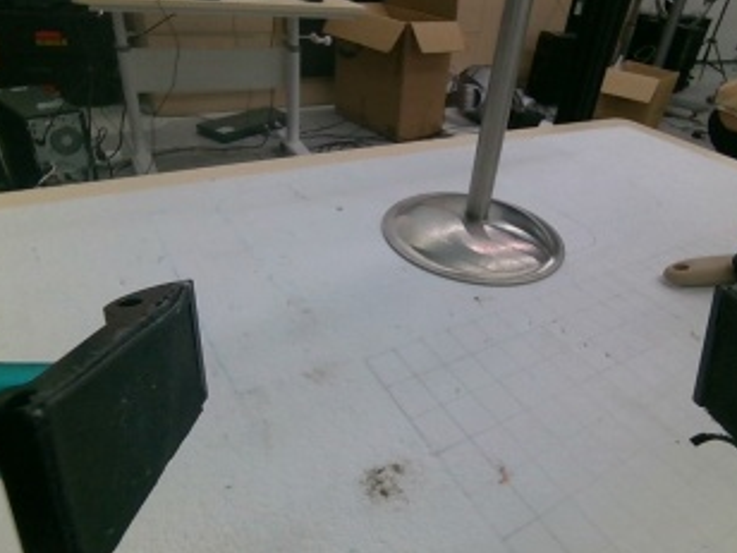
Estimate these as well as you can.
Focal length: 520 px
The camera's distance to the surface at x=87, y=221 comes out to 0.4 m.
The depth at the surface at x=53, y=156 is 1.5 m.
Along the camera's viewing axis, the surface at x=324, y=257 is 0.4 m out.
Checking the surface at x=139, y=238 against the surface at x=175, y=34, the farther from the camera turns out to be the surface at x=175, y=34.
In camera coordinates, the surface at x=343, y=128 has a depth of 2.5 m.
